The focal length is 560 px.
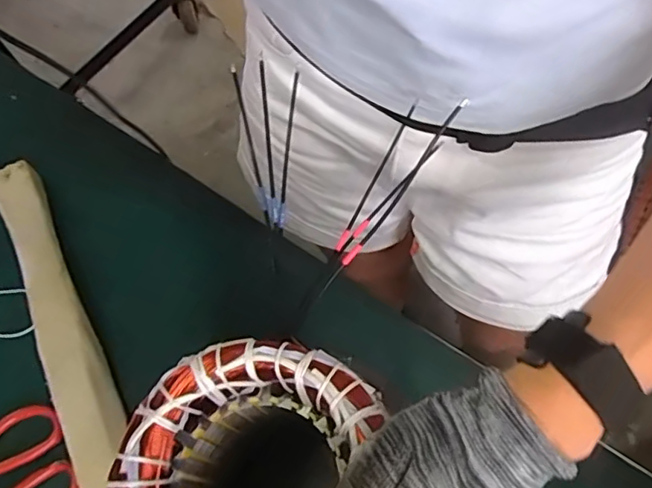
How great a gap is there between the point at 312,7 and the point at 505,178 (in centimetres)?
17.8

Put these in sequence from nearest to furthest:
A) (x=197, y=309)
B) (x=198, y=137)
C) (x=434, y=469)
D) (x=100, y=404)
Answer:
(x=434, y=469) < (x=100, y=404) < (x=197, y=309) < (x=198, y=137)

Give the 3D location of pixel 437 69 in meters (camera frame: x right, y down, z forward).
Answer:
(0.060, -0.094, 0.302)

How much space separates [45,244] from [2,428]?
15.6 centimetres

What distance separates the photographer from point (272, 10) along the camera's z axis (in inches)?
15.02

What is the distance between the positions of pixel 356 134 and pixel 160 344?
0.260 meters

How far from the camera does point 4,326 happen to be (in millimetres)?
527

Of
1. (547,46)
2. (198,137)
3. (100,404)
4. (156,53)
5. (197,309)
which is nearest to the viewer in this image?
(547,46)

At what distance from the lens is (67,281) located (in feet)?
1.608

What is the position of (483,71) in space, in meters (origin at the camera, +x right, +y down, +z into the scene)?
(0.084, -0.092, 0.298)

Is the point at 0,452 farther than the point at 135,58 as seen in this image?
No

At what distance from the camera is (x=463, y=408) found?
25.5 cm

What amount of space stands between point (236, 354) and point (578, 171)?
0.278 m

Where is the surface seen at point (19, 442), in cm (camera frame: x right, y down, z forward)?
(-24.0, 15.6, 44.3)

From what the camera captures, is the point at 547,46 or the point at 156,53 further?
the point at 156,53

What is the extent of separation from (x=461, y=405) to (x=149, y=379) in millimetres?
324

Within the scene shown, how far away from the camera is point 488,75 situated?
0.300 meters

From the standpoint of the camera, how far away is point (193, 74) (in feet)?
5.385

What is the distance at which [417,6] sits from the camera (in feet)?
0.895

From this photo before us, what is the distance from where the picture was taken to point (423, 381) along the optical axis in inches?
18.25

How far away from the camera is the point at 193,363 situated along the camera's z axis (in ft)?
0.933

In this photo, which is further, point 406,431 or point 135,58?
point 135,58

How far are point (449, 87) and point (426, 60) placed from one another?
0.022 metres
